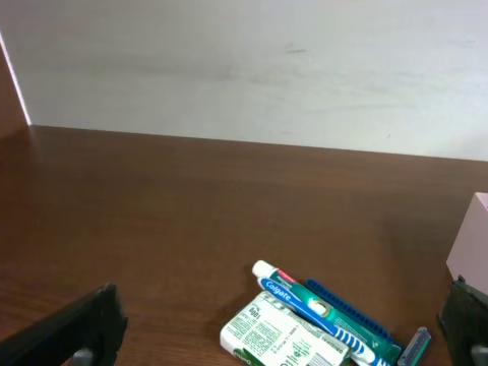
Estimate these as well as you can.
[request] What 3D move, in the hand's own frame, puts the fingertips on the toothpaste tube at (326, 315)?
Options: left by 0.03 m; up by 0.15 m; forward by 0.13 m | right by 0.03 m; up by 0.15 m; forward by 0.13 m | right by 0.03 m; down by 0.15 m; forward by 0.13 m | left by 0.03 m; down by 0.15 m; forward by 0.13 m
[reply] right by 0.03 m; down by 0.15 m; forward by 0.13 m
